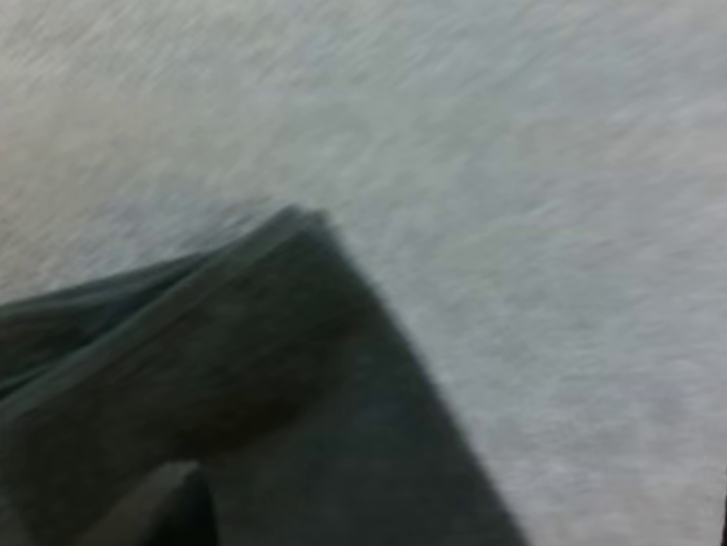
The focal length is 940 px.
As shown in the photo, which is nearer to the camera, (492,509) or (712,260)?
(492,509)

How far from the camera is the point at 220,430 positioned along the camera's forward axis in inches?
11.04

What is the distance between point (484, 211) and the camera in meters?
0.34

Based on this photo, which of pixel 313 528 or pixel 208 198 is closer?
pixel 313 528

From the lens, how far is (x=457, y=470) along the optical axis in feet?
0.90

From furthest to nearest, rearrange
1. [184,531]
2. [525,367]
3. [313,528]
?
[525,367]
[313,528]
[184,531]

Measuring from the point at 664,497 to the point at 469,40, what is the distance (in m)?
0.18

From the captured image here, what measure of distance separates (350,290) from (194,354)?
4.9 centimetres

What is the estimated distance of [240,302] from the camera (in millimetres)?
276

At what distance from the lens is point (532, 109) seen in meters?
0.35

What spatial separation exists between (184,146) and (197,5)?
0.178ft

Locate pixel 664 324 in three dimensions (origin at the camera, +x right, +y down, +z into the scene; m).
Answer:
(0.110, 0.019, 0.339)

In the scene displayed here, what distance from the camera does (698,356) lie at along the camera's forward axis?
0.34 metres

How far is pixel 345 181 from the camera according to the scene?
340 mm

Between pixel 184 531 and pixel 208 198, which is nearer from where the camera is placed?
pixel 184 531

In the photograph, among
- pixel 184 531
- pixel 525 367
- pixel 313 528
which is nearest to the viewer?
pixel 184 531

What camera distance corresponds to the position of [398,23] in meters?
0.36

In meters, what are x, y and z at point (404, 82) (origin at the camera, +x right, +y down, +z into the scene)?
(0.015, -0.071, 0.351)

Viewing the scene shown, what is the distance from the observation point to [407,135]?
347mm

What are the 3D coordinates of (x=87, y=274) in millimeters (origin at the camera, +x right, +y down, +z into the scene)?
(-92, 1, 323)

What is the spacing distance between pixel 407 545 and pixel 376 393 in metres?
0.04

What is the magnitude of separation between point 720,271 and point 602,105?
3.02 inches

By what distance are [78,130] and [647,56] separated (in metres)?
0.21
